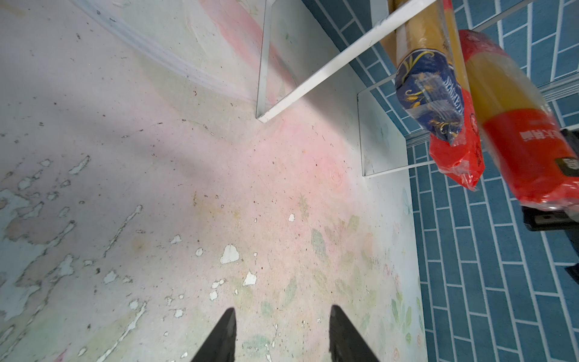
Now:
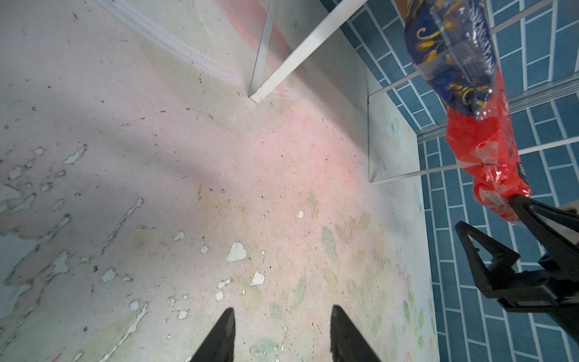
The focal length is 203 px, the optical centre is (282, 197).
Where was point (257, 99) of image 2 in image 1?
[250, 109]
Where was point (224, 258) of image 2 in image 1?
[218, 260]
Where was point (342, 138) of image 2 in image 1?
[331, 144]
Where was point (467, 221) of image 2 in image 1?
[453, 222]
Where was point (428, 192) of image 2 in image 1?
[416, 194]
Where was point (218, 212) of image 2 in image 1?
[212, 217]
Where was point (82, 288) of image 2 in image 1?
[86, 289]
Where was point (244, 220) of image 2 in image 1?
[237, 224]
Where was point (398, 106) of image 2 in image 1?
[387, 111]
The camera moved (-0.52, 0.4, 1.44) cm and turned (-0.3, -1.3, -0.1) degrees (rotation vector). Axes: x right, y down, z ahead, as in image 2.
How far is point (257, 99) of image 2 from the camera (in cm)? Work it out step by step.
Match in image 1: (250, 109)
Lens distortion: small, but non-square pixels can throw off triangulation
Depth ~ 24.1 cm
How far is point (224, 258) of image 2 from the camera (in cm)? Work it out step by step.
Match in image 1: (218, 260)
Lens distortion: small
With the camera's turn undone = (218, 260) rotated by (0.3, 1.3, 0.1) degrees = (223, 258)
Parallax in x = 223 - 224 = -1 px, too small to triangulate
Depth ~ 19.0 cm
